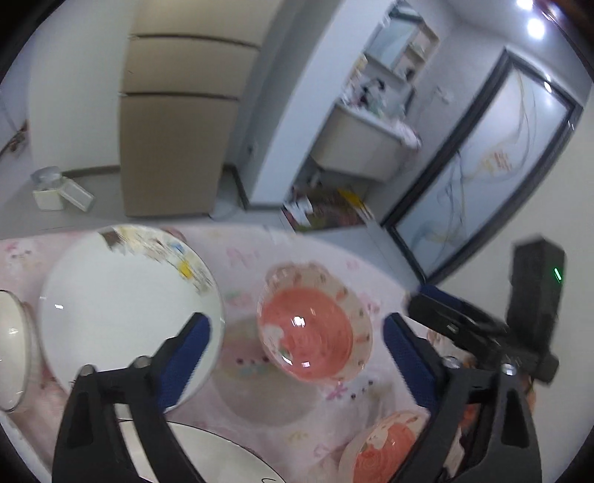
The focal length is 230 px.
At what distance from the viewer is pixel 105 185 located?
107.4 centimetres

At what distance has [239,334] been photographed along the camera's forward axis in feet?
0.770

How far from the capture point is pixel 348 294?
0.833 feet

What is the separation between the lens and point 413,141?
1.388 meters

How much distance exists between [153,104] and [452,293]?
1.148 meters

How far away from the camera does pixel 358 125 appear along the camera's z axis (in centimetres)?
116.6

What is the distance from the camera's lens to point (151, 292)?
0.714 feet

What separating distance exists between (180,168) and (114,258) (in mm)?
891

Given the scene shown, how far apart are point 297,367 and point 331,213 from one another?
1.671 metres

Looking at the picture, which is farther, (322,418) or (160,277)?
(160,277)

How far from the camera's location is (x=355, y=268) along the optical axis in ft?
1.250

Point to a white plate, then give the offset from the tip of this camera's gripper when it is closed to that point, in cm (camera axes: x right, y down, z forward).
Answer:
(119, 308), offset (-19.3, 2.8, 5.7)

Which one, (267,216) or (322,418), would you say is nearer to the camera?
(322,418)

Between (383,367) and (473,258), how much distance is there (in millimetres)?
310

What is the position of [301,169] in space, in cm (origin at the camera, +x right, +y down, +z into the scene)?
(4.0, -69.2, 184.7)

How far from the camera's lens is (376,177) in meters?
1.666

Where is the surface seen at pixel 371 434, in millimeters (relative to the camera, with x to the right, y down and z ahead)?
(77, 187, 167)

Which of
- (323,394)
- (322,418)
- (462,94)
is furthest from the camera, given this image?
(462,94)
